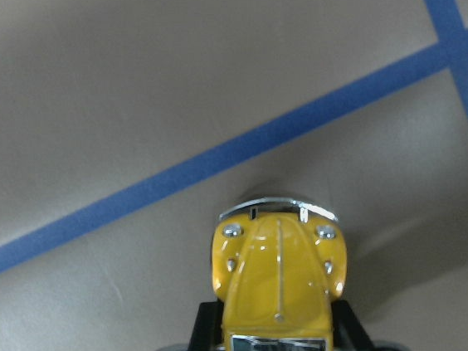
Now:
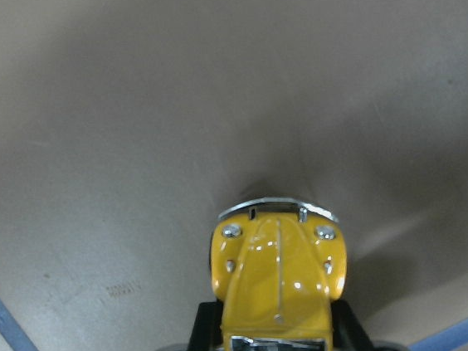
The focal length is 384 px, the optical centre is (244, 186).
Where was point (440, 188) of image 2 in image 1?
out of view
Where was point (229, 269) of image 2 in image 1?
moved
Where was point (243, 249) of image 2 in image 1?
moved
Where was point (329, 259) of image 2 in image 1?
moved
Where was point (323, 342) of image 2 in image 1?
moved
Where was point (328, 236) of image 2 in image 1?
moved
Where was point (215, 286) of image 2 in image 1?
moved
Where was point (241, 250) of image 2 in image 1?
moved
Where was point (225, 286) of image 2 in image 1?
moved
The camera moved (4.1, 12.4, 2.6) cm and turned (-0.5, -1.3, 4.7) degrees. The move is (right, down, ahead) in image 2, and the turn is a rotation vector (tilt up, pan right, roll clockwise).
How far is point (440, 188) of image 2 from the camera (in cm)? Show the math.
Match in image 1: out of view, so can't triangulate
Depth ≈ 14.8 cm
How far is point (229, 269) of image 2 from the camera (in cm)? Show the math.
Match in image 1: it moved, so can't triangulate
Depth ≈ 14.1 cm
